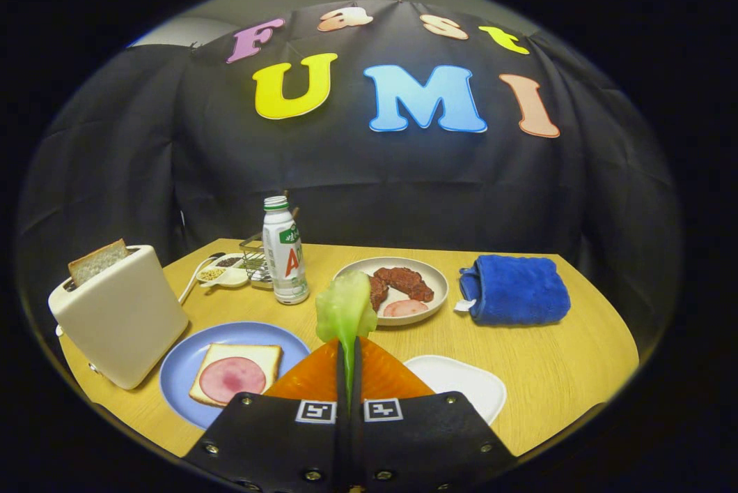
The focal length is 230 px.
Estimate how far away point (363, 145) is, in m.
0.625
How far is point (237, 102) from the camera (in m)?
0.612
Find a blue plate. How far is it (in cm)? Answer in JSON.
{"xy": [188, 357], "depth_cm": 21.9}
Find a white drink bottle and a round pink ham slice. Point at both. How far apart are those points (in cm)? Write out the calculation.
White drink bottle: at (285, 252), depth ≈ 36.5 cm
Round pink ham slice: at (233, 378), depth ≈ 19.0 cm
Difference in the image plane ≈ 16.1 cm
Depth difference = 36.5 − 19.0 = 17.5 cm
Distance = √(difference in the image plane² + depth difference²) = √(16.1² + 17.5²) = 23.8 cm
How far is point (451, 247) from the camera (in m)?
0.686
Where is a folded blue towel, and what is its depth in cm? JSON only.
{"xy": [513, 289], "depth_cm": 28.9}
